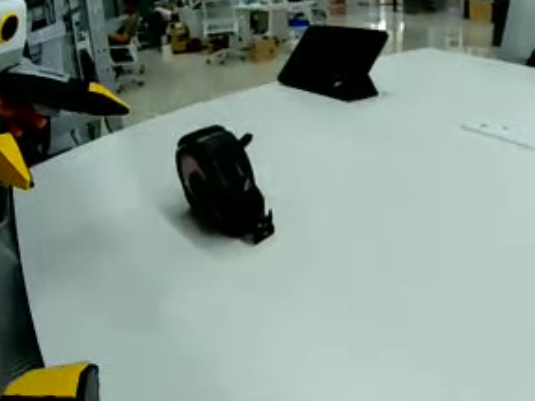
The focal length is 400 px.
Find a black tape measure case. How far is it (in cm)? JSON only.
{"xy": [217, 178], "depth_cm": 31.7}
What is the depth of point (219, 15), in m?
4.071
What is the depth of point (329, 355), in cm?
22.5
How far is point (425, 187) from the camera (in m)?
0.403
